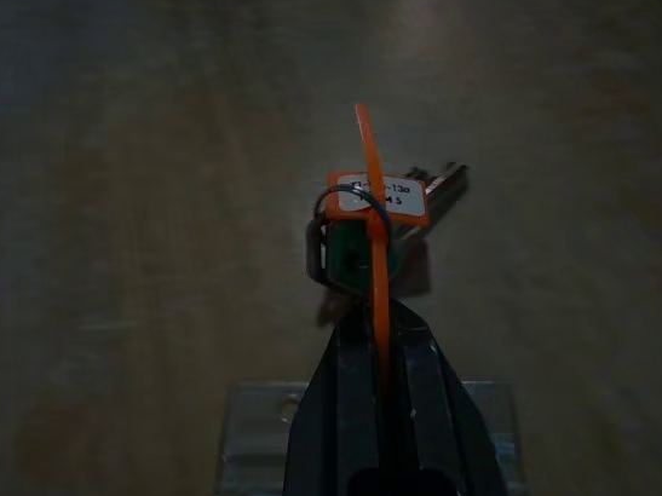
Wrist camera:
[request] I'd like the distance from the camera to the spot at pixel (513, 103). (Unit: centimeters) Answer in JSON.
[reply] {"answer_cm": 15.6}
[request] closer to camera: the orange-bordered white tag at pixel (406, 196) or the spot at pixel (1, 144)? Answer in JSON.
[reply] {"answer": "orange-bordered white tag at pixel (406, 196)"}
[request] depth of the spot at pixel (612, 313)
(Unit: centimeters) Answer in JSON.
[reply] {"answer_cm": 11.7}
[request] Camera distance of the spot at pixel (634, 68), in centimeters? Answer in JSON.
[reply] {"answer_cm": 15.7}
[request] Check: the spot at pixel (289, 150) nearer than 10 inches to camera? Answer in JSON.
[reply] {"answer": true}
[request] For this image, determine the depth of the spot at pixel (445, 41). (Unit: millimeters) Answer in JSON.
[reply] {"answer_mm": 174}
